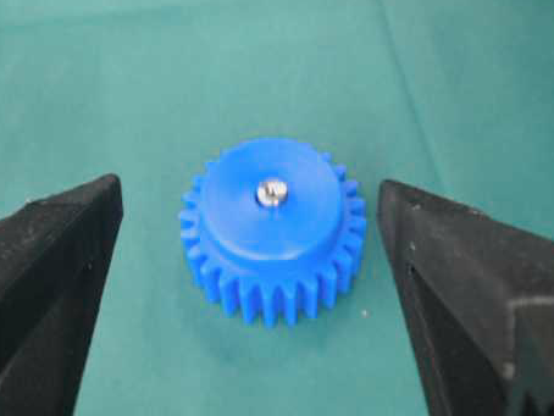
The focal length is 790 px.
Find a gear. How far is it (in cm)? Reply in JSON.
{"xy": [272, 227], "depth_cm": 31.5}
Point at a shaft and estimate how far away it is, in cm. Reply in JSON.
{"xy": [272, 192], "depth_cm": 32.1}
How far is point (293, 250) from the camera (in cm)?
31.0
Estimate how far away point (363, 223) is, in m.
0.33
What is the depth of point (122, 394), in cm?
32.6
